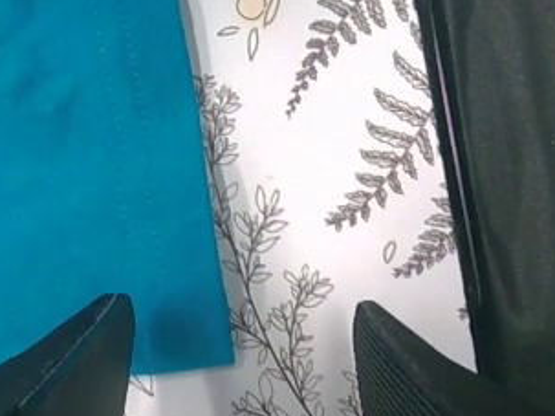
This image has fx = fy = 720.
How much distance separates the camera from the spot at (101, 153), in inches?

6.8

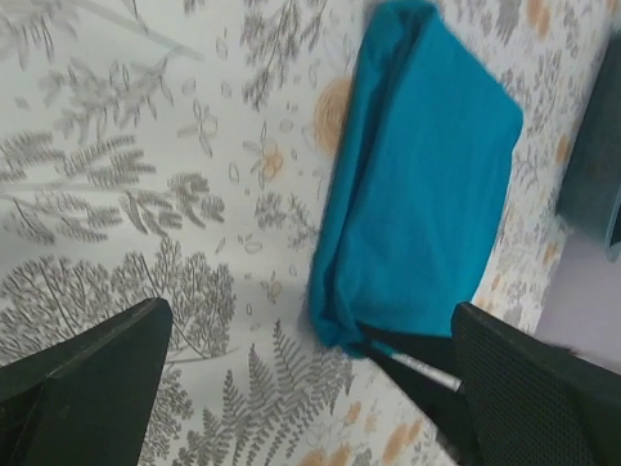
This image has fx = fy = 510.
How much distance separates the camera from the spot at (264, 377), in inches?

10.6

